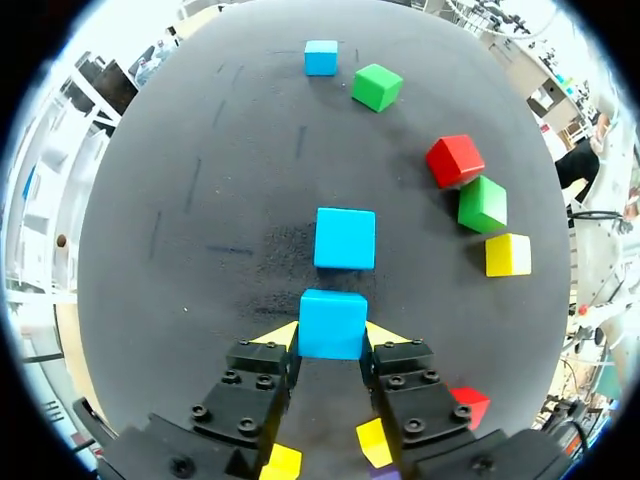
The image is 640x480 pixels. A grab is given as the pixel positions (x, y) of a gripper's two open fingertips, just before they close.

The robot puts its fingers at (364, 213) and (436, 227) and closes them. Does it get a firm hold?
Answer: No

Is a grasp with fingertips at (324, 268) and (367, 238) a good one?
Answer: No

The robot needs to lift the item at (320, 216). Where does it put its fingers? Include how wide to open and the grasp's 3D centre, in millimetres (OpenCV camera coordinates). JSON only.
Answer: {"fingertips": [[298, 240], [382, 249]], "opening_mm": 52, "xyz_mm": [7, 0, 127]}

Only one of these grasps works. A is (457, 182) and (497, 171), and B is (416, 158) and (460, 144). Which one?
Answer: B

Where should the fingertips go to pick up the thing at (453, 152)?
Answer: [[427, 201], [488, 177]]

